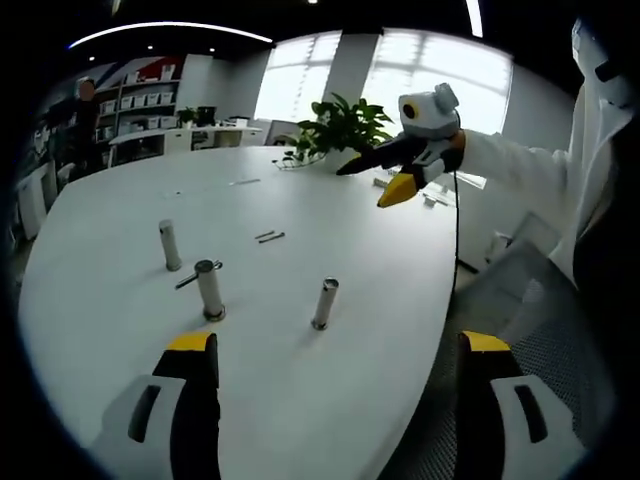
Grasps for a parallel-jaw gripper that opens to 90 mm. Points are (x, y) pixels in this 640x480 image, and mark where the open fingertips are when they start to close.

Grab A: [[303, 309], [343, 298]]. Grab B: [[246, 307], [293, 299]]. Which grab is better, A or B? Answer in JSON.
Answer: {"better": "A", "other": "misses"}

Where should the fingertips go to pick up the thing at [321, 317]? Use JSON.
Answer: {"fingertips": [[307, 298], [341, 309]]}

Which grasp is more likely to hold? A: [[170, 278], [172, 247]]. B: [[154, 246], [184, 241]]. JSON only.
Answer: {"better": "B", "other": "finger_hits_object"}

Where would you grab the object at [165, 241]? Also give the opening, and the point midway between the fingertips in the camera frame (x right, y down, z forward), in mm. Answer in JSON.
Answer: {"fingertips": [[157, 259], [178, 231]], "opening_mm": 66, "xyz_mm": [-209, 0, 209]}

